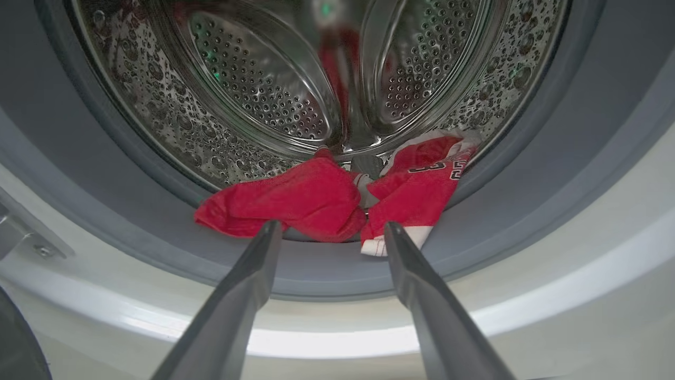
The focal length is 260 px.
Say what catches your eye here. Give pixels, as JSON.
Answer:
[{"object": "grey rubber ring", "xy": [527, 190]}]

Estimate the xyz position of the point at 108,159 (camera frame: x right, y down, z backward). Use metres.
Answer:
(-0.151, -0.032, -0.163)

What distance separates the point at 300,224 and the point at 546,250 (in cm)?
18.4

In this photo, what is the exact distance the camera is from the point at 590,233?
0.167 m

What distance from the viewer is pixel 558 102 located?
12.8cm

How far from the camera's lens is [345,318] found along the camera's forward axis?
242mm

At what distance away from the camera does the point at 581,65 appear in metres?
0.113

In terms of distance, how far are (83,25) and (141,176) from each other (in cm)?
10.4

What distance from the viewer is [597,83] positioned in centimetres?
10.9

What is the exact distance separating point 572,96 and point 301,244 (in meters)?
0.190

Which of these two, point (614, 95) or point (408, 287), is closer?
point (408, 287)

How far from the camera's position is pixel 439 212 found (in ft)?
0.578

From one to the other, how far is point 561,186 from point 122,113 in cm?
29.4

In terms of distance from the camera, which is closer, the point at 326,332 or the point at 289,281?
the point at 289,281

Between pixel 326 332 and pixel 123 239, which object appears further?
pixel 326 332

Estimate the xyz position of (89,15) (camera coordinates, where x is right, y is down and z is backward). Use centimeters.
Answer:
(-16.4, -12.8, -15.5)

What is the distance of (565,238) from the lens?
0.573ft

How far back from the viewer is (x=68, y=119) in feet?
0.463
